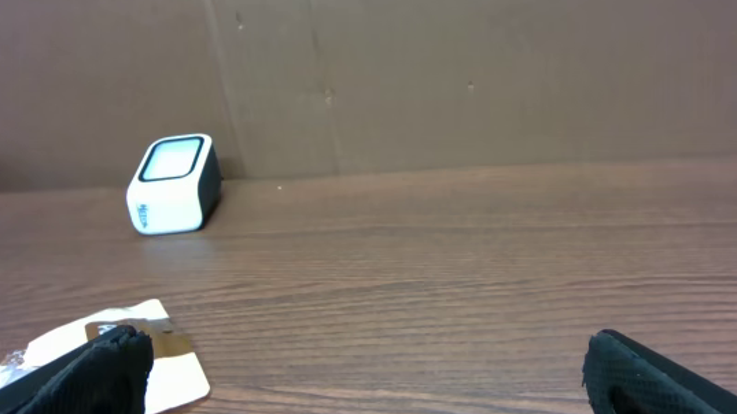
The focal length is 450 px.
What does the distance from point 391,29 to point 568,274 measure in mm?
356

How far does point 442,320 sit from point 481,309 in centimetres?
3.4

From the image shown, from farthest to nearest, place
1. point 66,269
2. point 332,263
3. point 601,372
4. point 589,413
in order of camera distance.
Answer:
point 66,269 > point 332,263 > point 589,413 > point 601,372

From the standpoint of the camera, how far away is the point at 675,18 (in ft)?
1.610

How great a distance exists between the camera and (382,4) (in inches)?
21.17

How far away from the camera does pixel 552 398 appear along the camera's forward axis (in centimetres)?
28.6

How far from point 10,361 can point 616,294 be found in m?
0.506

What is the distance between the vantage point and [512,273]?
1.315ft

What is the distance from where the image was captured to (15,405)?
0.064 m

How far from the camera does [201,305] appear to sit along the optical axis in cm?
42.1

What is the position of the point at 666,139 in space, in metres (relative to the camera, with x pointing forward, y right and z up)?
(0.556, 0.382, 0.087)

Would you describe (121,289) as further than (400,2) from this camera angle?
No

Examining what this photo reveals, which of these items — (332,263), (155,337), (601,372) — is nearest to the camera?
(601,372)

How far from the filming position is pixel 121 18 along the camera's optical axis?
60.3cm

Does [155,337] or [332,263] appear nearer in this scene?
[155,337]

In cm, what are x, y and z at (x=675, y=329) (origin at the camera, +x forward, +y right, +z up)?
(32.0, 22.3, -8.9)

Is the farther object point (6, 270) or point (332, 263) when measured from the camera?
point (6, 270)

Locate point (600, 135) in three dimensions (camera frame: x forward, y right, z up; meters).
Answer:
(0.568, 0.302, 0.094)

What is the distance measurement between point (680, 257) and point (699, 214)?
8.8 cm

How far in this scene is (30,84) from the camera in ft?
2.227

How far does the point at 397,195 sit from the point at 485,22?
23.7cm

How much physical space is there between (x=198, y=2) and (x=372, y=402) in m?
0.532

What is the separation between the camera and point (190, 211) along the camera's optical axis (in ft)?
1.771
